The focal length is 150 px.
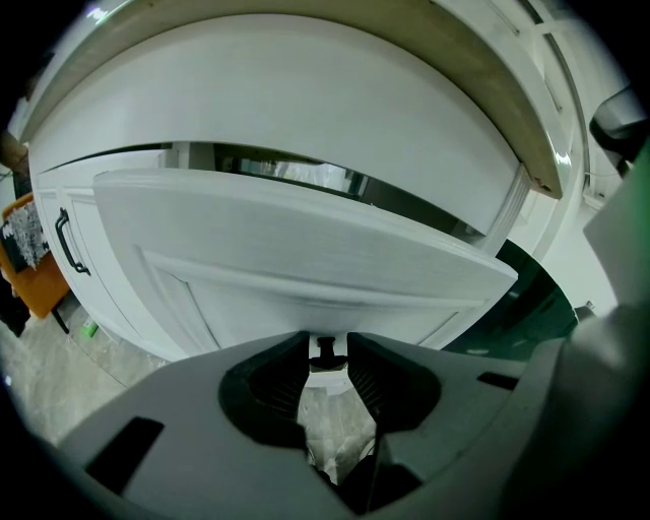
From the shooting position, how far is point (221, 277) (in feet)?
0.23

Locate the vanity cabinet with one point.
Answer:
(305, 101)

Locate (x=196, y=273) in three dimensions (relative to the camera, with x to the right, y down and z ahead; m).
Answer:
(-0.071, 0.008, 0.069)

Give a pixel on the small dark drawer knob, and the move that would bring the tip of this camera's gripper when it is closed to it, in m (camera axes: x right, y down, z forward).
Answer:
(326,347), offset (-0.008, 0.011, -0.009)

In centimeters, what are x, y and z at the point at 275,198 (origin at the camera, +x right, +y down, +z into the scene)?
(-2.0, -2.4, 5.8)

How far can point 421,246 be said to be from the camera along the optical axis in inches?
2.92

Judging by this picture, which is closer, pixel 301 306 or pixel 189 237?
pixel 189 237

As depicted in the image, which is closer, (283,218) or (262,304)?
(283,218)

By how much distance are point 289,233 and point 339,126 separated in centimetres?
7.2

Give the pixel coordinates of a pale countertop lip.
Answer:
(507,122)

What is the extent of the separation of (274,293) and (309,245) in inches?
1.33

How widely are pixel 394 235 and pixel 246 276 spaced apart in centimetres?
7.7

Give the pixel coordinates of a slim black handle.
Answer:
(64, 241)

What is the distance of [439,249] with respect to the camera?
0.250 feet

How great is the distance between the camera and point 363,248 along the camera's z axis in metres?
0.07

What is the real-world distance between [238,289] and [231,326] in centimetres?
4.4

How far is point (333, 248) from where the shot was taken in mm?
71

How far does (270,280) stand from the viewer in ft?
0.25

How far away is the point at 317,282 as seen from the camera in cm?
8.0

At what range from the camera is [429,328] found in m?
0.12

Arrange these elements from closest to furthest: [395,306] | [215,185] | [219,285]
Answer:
[215,185] < [219,285] < [395,306]
